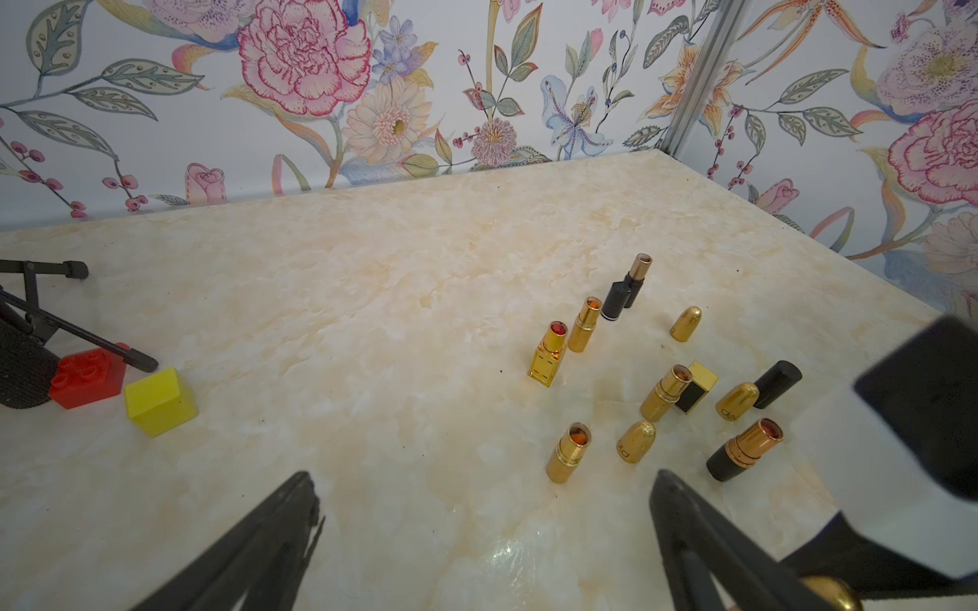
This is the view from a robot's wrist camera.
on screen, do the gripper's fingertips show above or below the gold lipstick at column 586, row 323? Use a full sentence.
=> In the photo, the gripper's fingertips are below the gold lipstick at column 586, row 323.
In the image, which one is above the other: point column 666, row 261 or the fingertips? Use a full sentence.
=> In the image, point column 666, row 261 is above the fingertips.
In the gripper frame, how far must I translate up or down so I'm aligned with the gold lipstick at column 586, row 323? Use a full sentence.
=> The TCP, moving up or down in the gripper's own frame to center on the gold lipstick at column 586, row 323, needs to go 8.4 cm down.
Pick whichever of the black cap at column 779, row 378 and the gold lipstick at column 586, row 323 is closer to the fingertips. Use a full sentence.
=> The jaws are nearer to one of the black cap at column 779, row 378 and the gold lipstick at column 586, row 323, namely the gold lipstick.
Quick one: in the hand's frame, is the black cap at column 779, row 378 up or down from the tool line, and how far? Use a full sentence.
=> In the gripper's own frame, the vertical correction needed to align with the black cap at column 779, row 378 is 11.3 cm down.
